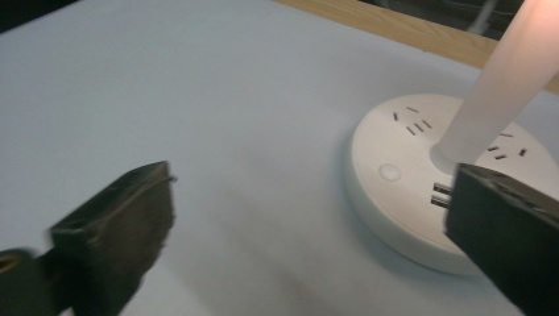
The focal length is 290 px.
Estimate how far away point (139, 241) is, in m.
0.069
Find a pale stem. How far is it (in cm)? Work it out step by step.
Position in the image: (501, 84)
Endpoints: (482, 74), (527, 102)
Span in pixels = √((527 − 482)² + (102 − 74)²) = 53 px
True span ≈ 2.0 cm
Distance from the camera = focal length × true span ÷ span in pixels = 290 × 2.0 ÷ 53 = 10.9 cm
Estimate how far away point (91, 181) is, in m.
0.198
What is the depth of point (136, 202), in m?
0.069
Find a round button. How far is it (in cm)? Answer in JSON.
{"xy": [388, 173], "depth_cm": 16.0}
